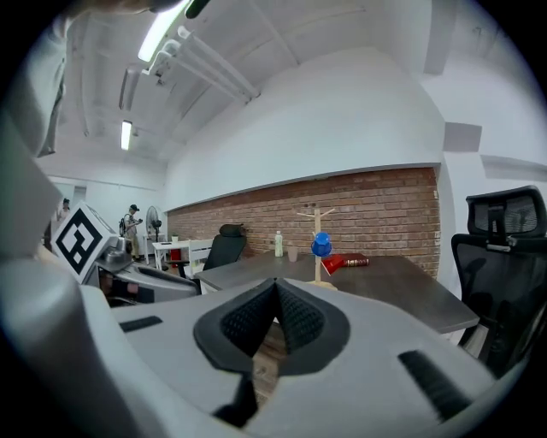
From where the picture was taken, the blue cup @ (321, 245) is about forty centimetres away.
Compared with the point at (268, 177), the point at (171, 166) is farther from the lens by two hundred eleven centimetres.
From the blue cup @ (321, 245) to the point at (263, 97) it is one hundred ninety-five centimetres.
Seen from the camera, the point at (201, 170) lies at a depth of two hundred five centimetres.
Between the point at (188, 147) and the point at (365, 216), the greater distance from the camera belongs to the point at (188, 147).
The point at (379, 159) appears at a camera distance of seventy-four centimetres.
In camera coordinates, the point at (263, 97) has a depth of one hundred thirty-seven centimetres.
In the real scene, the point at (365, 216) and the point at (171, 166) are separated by five hundred centimetres, point to point.
